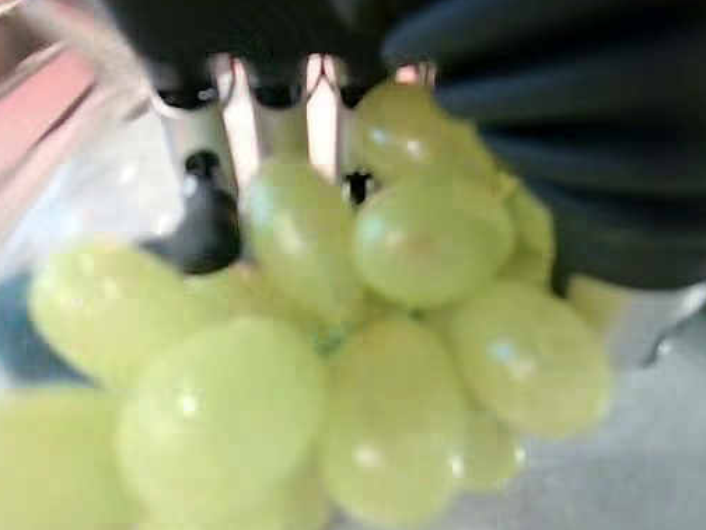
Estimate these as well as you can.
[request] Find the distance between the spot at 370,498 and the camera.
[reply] 6.1 cm
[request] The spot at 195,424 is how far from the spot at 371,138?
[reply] 6.1 cm
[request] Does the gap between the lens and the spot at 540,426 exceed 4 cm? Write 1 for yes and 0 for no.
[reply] 1
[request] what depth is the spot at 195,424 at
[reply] 5.5 cm
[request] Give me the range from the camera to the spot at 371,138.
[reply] 8.8 cm
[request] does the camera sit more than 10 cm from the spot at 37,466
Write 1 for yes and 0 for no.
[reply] 0
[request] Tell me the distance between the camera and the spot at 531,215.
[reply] 7.6 cm
